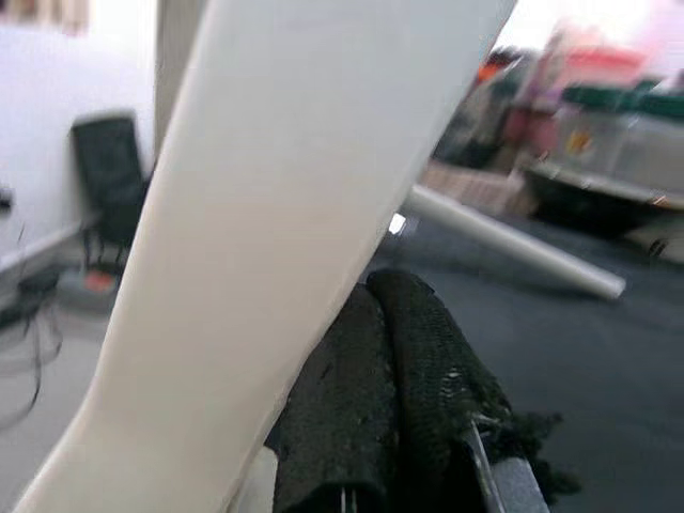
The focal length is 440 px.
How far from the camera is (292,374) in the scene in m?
0.075

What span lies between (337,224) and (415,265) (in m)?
0.484

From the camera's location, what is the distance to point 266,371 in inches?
2.99

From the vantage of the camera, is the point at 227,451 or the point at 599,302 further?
the point at 599,302

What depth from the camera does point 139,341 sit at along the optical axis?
0.267 ft

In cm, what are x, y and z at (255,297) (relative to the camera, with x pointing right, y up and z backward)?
(-1.5, -0.7, -7.3)

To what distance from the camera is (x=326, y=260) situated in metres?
0.071

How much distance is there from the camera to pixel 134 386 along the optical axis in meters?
0.086

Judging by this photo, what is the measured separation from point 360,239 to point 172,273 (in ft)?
0.108

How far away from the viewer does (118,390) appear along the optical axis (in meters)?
0.088

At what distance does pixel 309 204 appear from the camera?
0.225ft

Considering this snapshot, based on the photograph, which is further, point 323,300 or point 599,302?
point 599,302

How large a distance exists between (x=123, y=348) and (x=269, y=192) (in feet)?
0.145

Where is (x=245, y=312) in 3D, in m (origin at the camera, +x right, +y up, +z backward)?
(-0.017, -0.010, -0.074)

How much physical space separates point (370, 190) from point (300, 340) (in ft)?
0.089

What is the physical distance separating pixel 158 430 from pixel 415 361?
0.194 feet

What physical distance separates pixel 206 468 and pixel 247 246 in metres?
0.051

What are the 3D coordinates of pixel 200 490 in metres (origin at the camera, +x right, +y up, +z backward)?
(-0.031, -0.050, -0.093)

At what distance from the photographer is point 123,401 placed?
89 mm

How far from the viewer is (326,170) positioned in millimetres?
67
